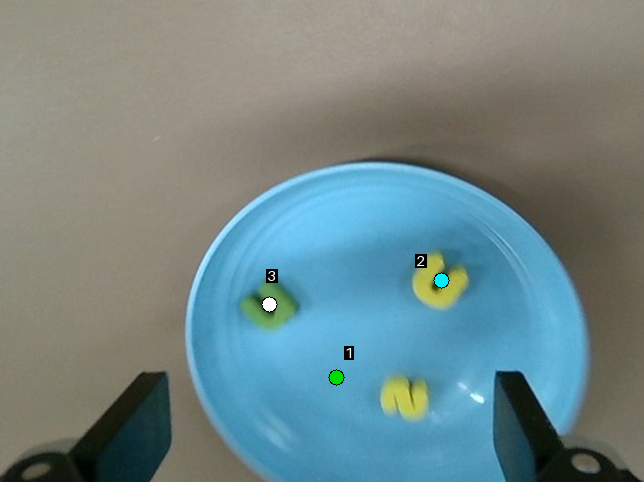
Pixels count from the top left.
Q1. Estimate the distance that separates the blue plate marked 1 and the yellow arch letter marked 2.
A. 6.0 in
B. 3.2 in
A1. B.

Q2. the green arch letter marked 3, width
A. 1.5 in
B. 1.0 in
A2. B.

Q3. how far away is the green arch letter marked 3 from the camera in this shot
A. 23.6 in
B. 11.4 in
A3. B.

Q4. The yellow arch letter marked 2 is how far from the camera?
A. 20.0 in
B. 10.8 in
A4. B.

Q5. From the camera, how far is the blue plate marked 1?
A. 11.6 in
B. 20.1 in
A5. A.

